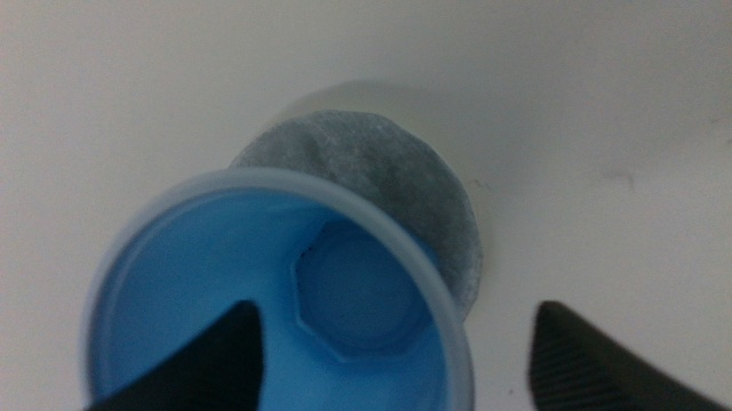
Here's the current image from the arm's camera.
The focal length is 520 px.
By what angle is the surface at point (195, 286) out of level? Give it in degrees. 53
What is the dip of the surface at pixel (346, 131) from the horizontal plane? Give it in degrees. 26
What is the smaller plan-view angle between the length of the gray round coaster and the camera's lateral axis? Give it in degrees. 32
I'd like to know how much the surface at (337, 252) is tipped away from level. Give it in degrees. 1
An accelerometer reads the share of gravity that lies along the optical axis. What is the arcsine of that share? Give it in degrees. 78
